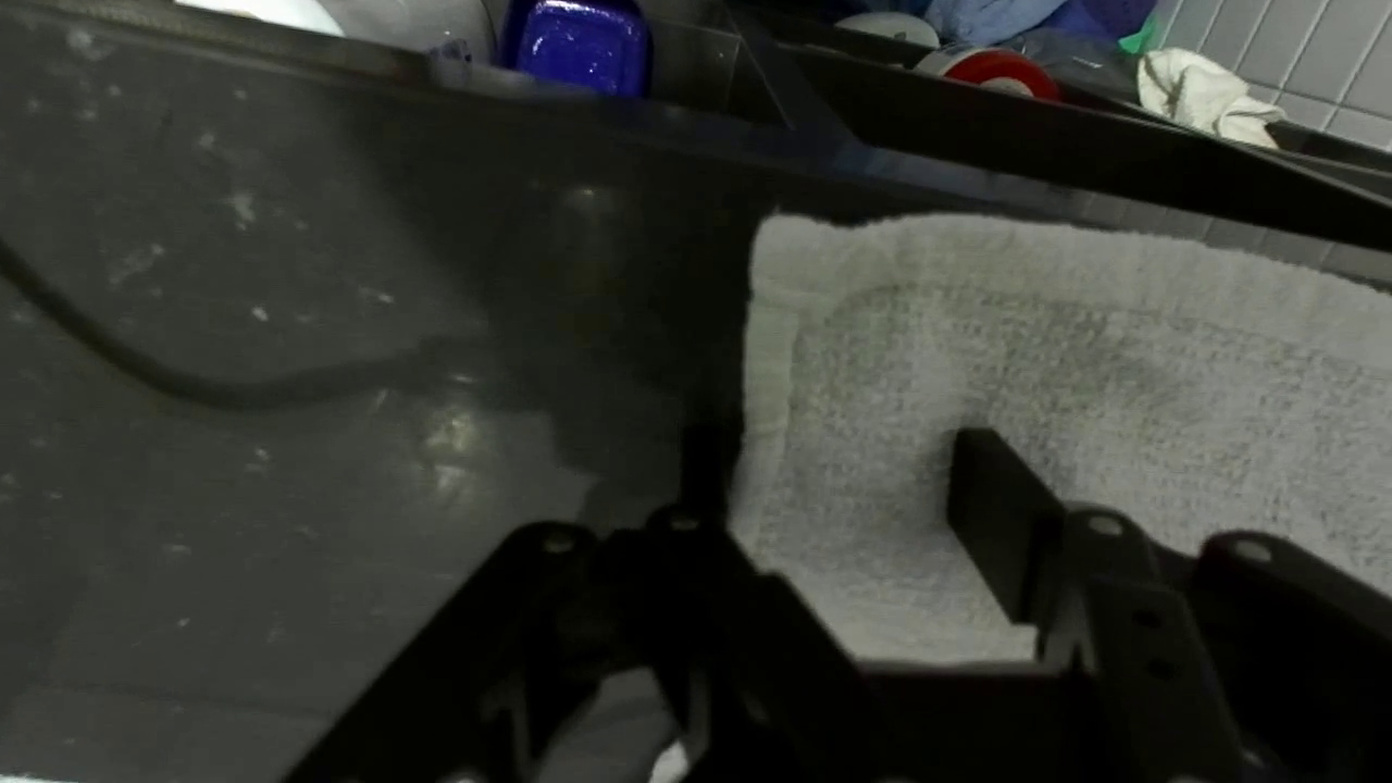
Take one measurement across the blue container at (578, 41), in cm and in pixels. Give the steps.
True span ≈ 7.5 cm
Opposite edges: (501, 48), (650, 48)
Apparent span = 650 - 501 = 149 px
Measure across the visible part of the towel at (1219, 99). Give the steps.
True span ≈ 12.0 cm
Opposite edges: (1138, 71), (1280, 120)
Apparent span = sqrt((1280 - 1138)^2 + (120 - 71)^2) = 150 px
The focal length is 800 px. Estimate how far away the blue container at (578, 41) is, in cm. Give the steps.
Distance = focal length * true span / apparent span = 800 * 7.5 / 149 = 40.3 cm
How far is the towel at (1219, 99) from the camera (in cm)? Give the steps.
Distance = focal length * true span / apparent span = 800 * 12.0 / 150 = 64.0 cm
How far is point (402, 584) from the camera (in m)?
0.19
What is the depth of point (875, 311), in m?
0.16
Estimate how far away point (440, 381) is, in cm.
16.5
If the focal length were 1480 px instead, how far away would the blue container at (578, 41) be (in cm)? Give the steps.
Distance = focal length * true span / apparent span = 1480 * 7.5 / 149 = 74.5 cm
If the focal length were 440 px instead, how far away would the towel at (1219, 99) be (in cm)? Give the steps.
Distance = focal length * true span / apparent span = 440 * 12.0 / 150 = 35.2 cm
